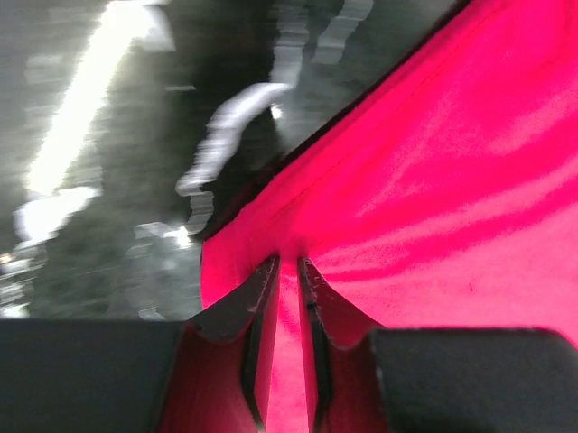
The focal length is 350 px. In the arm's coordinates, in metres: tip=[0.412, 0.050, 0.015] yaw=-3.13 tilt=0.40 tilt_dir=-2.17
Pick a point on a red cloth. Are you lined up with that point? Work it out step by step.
Red cloth: at (432, 207)
Going straight down, the gripper lands at: (283, 258)
Offset right in the image ≈ 0.064 m
Offset up in the image ≈ 0.020 m
Image right, in the arm's axes = (cos(yaw), sin(yaw)) = (cos(-3.13), sin(-3.13)) = (-1.000, -0.012)
Image up, in the arm's axes = (-sin(yaw), cos(yaw)) = (0.012, -1.000)
Move = offset right × image right + offset up × image up = 0.064 × (-1.000, -0.012) + 0.020 × (0.012, -1.000) = (-0.064, -0.021) m
Goal = tip + move = (0.412, 0.050) + (-0.064, -0.021) = (0.348, 0.029) m
Distance to move = √((-0.064)² + (-0.021)²) = 0.067 m
Lined up (within 0.02 m)? 0.067 ≥ 0.02, so no
